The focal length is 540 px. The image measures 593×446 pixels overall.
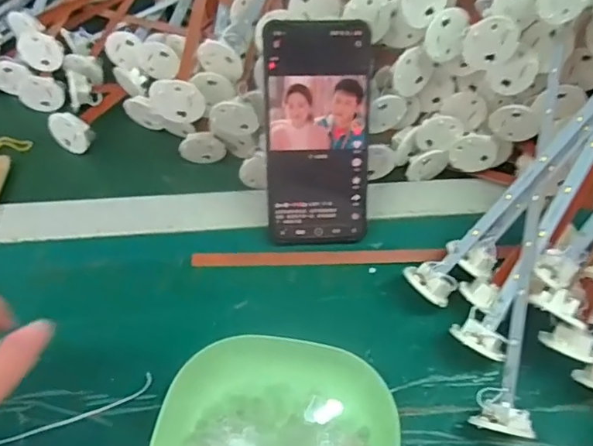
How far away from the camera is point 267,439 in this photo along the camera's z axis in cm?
34.1

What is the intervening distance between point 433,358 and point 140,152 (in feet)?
1.03

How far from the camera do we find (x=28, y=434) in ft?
1.12

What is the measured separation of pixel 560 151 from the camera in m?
0.36

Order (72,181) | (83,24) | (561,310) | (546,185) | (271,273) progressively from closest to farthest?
(561,310) → (546,185) → (271,273) → (72,181) → (83,24)

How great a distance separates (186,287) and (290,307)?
0.08 metres

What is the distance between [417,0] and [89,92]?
1.021ft

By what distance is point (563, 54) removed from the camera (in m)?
0.41

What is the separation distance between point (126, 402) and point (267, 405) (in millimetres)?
93

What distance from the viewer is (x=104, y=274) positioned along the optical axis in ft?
1.33

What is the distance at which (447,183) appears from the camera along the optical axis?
475 millimetres

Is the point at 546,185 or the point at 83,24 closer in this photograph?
the point at 546,185

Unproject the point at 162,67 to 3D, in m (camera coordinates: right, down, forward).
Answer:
(-0.124, -0.144, 0.504)

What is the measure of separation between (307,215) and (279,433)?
161mm

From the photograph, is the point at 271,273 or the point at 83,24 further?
the point at 83,24

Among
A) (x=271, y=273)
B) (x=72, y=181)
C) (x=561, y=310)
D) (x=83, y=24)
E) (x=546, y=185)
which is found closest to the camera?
(x=561, y=310)

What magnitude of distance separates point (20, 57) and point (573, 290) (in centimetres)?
51.5

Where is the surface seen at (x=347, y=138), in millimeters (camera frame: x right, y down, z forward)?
(39, -63, 403)

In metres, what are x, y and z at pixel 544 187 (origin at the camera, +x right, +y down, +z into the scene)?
(0.170, -0.024, 0.365)

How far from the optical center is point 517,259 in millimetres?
368

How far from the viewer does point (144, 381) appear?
1.195 ft

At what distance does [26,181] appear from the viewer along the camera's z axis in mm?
468

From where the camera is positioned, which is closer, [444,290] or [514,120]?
[444,290]
